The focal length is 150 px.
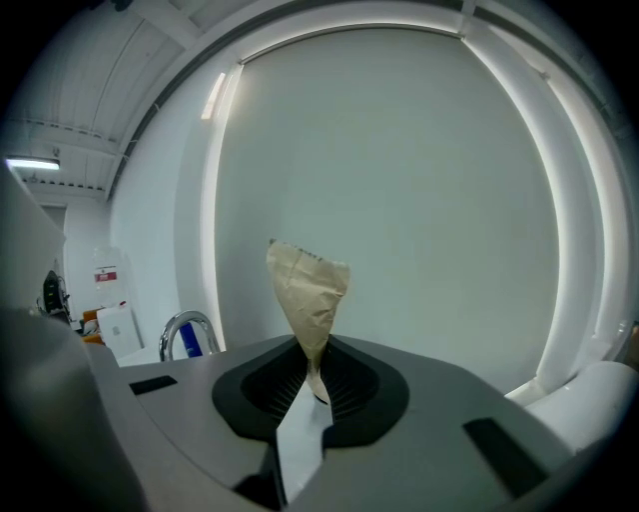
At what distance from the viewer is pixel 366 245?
1.264 ft

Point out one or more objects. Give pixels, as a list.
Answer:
- paper-wrapped toothbrush (308, 290)

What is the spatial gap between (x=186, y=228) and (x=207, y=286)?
0.239m

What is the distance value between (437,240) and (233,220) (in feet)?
2.149

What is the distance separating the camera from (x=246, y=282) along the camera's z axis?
495 mm

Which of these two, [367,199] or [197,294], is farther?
[197,294]

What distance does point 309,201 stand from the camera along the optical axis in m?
0.420

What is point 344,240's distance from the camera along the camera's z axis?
1.311 feet

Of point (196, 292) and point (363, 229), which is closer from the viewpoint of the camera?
point (363, 229)

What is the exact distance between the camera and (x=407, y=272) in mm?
360

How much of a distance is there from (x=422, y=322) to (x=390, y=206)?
0.331m

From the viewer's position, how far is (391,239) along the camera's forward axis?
36.8cm

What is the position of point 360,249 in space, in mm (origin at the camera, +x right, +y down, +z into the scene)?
(112, -23, 390)

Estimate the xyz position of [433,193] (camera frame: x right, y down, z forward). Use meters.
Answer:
(0.309, -0.174, 0.329)

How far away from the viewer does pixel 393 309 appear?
373 millimetres

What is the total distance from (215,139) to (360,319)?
95.0 centimetres

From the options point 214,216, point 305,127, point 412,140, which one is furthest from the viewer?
point 214,216

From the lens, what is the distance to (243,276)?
0.498m
